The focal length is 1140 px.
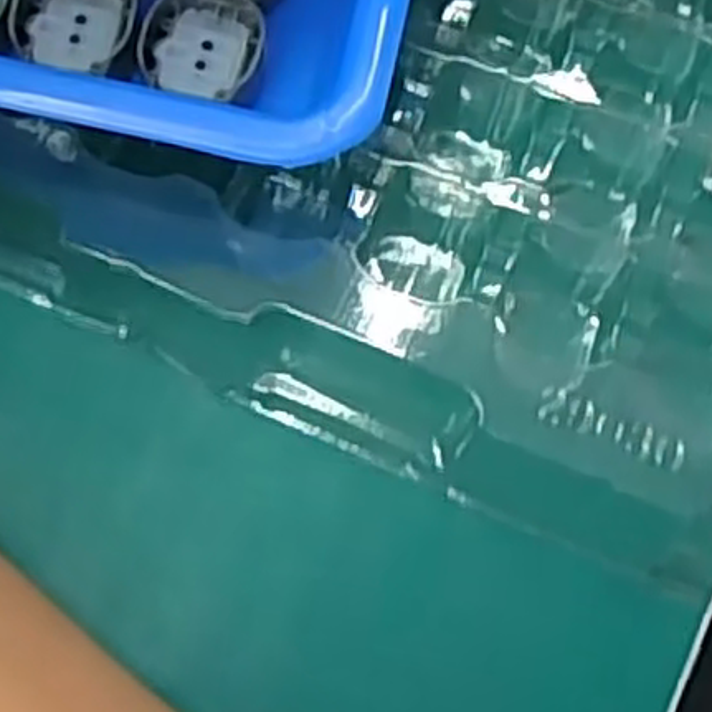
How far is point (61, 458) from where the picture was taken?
24.0cm

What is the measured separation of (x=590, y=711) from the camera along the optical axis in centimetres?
23.4

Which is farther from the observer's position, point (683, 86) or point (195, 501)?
point (683, 86)

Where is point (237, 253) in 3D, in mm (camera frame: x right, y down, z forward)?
(-27, -23, 257)

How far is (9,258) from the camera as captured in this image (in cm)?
25.5

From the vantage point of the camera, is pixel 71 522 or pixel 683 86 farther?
pixel 683 86

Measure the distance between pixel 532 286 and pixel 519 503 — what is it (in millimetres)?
49

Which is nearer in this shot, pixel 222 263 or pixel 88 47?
pixel 88 47

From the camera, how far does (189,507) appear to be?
0.787 feet

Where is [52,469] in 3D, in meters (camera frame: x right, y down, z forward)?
(-0.062, 0.023, 0.239)

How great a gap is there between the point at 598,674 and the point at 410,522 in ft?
0.155

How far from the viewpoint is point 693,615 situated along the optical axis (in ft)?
0.784

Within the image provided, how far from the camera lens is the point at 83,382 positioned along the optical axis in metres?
0.248

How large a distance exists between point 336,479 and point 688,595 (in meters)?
0.076

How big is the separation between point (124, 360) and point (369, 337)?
0.054 m

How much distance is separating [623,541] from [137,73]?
0.140 meters

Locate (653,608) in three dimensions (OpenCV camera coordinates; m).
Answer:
(0.061, 0.051, 0.239)

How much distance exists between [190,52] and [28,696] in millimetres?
127

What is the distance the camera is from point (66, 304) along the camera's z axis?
0.253 metres

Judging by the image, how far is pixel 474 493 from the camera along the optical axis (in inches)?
9.61

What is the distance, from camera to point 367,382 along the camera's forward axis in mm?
248
